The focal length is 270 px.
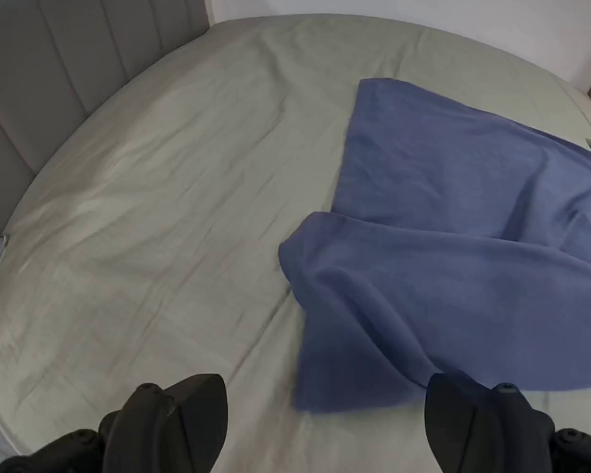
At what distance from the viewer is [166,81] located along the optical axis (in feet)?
1.392

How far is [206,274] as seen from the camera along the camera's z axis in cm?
18.4

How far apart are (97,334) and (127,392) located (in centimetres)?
5.5

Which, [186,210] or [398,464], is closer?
[398,464]

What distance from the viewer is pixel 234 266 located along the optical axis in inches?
7.31

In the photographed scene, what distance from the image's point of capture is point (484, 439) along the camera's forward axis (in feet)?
0.151

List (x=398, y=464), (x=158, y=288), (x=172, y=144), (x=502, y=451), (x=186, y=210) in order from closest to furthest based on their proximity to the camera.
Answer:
(x=502, y=451)
(x=398, y=464)
(x=158, y=288)
(x=186, y=210)
(x=172, y=144)

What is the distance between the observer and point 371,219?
19.3 cm

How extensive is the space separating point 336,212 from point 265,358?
11.7 centimetres

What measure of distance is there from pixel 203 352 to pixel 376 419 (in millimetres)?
110

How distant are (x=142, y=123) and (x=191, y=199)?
0.696ft

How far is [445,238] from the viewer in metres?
0.168

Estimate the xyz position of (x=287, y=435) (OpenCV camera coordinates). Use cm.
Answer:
(-0.7, 10.7, 11.9)

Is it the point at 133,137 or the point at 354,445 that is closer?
the point at 354,445

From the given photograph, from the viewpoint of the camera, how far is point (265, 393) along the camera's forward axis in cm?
13.3

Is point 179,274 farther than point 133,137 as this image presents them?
No

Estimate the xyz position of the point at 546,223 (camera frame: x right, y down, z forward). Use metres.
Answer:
(0.224, -0.018, 0.170)

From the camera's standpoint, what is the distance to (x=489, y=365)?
0.122m

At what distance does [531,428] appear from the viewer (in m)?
0.036

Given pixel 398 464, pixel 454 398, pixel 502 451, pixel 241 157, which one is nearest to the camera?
pixel 502 451

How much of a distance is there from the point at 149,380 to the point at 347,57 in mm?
520

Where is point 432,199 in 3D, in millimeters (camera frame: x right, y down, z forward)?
(111, -32, 201)

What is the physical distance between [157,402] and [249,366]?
0.272 ft
